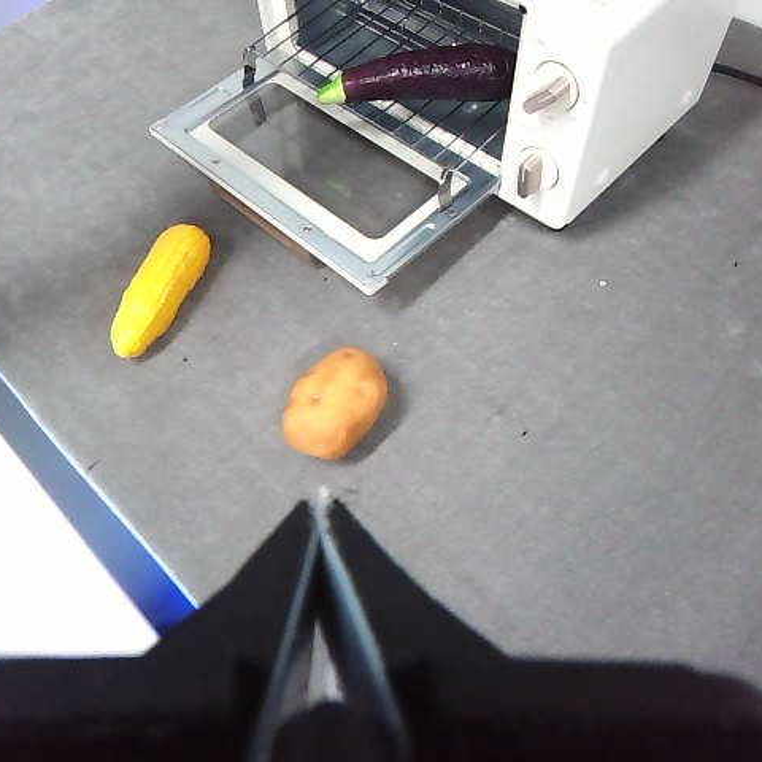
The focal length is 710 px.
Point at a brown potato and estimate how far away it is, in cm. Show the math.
Location: (335, 404)
Opposite edges: (292, 446), (377, 361)
Size in the image = sqrt((377 - 292)^2 + (446 - 361)^2) = 120 px
Real size ≈ 8.8 cm
Depth = focal length * real size / size in the image = 710 * 8.8 / 120 = 52.1 cm
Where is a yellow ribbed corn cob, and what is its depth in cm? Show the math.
Location: (173, 265)
Opposite edges: (118, 355), (197, 227)
Size in the image = sqrt((197 - 118)^2 + (355 - 227)^2) = 150 px
Real size ≈ 13.0 cm
Depth = focal length * real size / size in the image = 710 * 13.0 / 150 = 61.5 cm
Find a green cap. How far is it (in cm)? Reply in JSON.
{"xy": [332, 94], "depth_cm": 60.2}
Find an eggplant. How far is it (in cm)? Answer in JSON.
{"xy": [459, 72], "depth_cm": 56.1}
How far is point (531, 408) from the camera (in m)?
0.54
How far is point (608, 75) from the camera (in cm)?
46.3
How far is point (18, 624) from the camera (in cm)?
48.9
